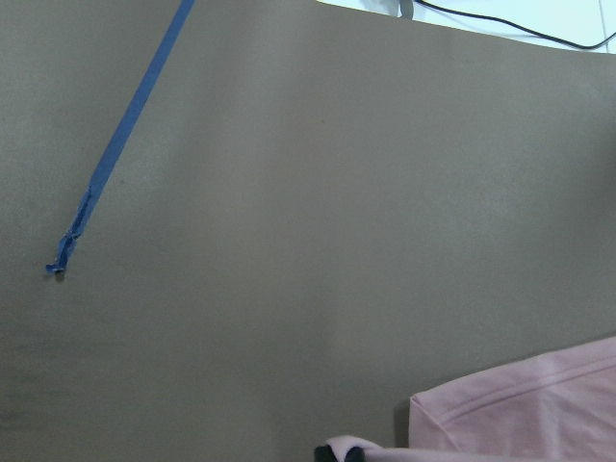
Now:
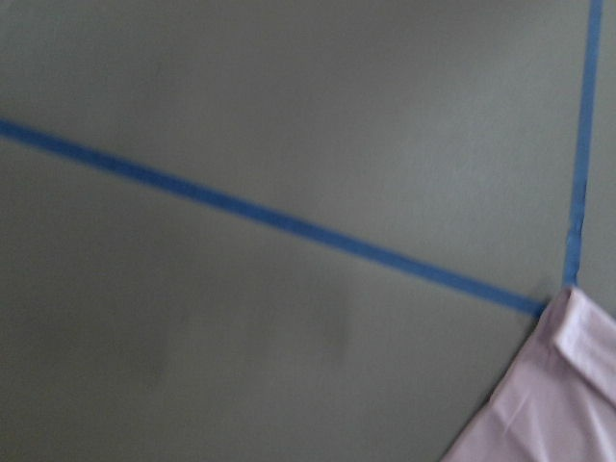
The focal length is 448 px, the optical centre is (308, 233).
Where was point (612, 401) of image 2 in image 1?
out of view
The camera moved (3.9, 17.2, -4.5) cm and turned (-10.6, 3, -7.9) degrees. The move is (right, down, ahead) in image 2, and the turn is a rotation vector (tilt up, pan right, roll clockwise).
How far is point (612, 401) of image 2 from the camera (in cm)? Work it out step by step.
Match in image 1: out of view, so can't triangulate
Estimated depth ≈ 24.5 cm
